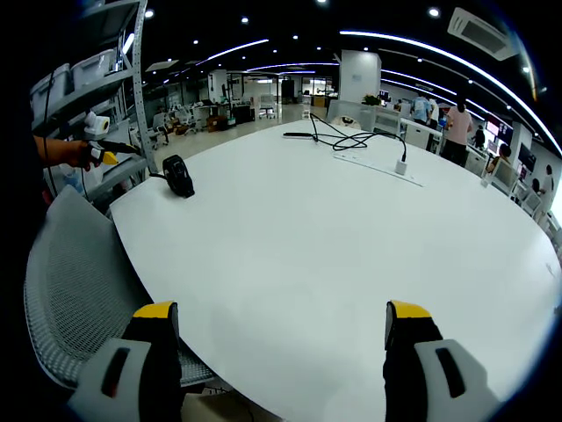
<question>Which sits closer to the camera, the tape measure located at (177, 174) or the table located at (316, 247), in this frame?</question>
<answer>the table</answer>
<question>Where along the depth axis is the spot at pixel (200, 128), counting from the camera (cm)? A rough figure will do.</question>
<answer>about 438 centimeters</answer>
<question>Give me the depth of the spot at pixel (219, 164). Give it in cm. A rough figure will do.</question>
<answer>about 52 centimeters</answer>
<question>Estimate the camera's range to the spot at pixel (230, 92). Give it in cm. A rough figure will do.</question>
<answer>about 475 centimeters</answer>
